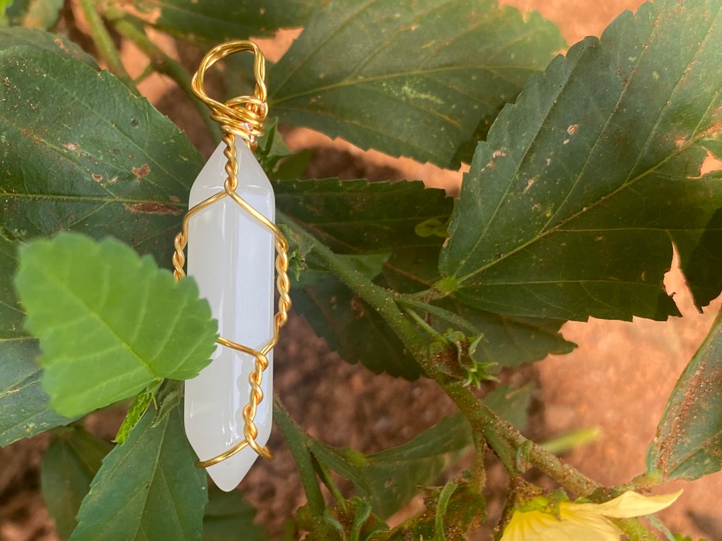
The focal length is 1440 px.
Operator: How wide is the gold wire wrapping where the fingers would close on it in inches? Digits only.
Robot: 0.4
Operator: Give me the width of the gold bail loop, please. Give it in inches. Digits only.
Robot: 0.3
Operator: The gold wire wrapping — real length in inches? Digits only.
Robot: 1.8
